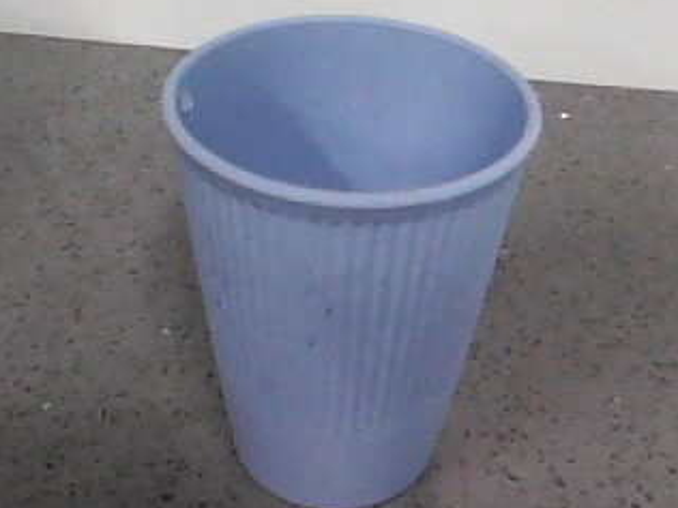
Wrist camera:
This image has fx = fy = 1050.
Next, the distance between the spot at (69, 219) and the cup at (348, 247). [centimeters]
About 19.2 centimeters.
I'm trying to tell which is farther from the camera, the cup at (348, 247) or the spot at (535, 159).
The spot at (535, 159).
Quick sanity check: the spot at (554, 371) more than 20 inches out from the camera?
No.
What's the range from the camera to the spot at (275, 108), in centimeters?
About 26.1 centimeters.
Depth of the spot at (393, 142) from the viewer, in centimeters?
About 27.1 centimeters.
